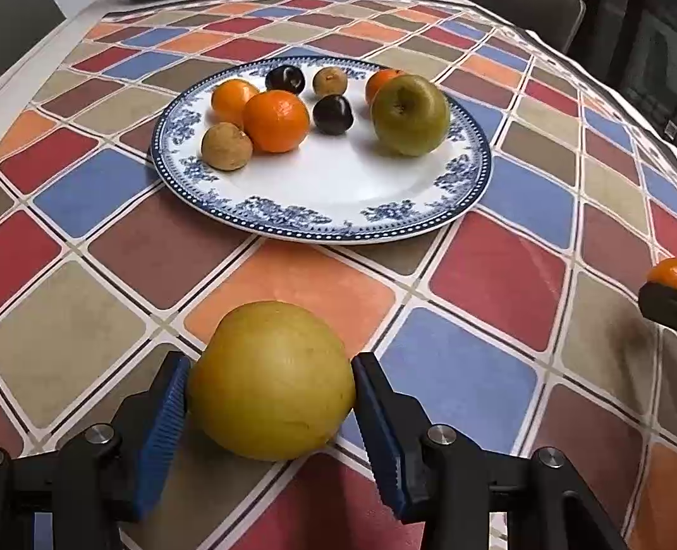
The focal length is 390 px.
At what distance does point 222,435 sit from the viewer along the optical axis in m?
0.093

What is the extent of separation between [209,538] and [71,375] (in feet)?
0.284

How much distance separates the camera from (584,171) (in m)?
0.265

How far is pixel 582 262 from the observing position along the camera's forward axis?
0.200m

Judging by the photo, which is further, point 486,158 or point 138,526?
point 486,158

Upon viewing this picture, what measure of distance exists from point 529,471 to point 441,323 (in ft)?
0.313

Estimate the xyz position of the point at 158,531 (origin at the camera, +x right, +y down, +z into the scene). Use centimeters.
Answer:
(-5.6, 8.8, 10.0)

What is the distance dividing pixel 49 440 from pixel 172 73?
0.323m

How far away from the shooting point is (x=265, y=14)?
17.21 inches

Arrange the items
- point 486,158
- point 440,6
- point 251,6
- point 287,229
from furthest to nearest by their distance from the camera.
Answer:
point 440,6, point 251,6, point 486,158, point 287,229

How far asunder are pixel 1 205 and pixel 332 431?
0.816 feet

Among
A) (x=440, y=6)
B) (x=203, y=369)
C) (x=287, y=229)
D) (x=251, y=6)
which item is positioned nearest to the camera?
(x=203, y=369)

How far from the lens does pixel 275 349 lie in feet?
0.315

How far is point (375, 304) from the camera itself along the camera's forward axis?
6.60 inches

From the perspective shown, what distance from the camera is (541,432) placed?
137 millimetres

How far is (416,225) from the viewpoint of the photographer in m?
0.181

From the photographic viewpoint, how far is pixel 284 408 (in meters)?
0.091

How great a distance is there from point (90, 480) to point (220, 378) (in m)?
0.041

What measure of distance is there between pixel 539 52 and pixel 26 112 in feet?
2.245

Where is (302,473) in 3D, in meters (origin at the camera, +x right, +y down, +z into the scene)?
(-0.010, 0.069, 0.122)

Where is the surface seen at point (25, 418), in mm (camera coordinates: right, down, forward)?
(-124, 61, 112)

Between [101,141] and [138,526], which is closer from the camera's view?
[138,526]

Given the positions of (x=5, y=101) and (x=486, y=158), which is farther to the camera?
(x=5, y=101)
